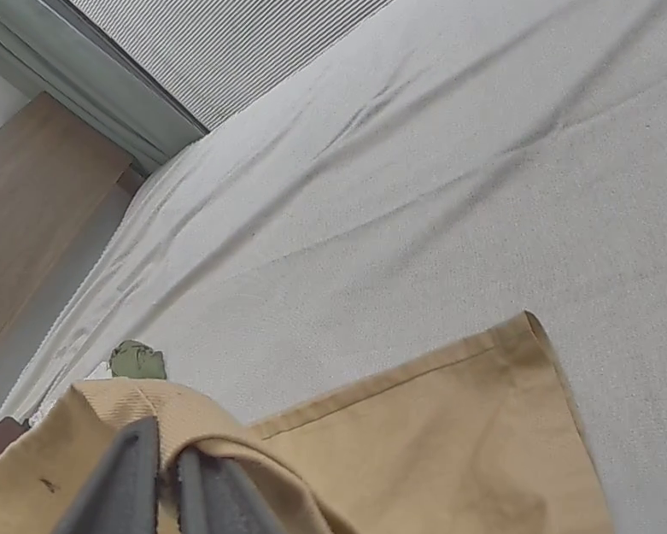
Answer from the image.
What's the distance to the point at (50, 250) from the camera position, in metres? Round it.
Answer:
approximately 1.03 metres
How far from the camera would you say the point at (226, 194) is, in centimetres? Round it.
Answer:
approximately 77 centimetres
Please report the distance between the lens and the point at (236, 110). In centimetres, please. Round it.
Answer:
approximately 125 centimetres
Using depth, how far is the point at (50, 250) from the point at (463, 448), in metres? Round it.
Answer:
approximately 1.14 metres
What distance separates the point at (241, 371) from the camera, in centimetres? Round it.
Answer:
approximately 43 centimetres
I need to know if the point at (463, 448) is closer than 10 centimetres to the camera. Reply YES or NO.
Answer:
NO
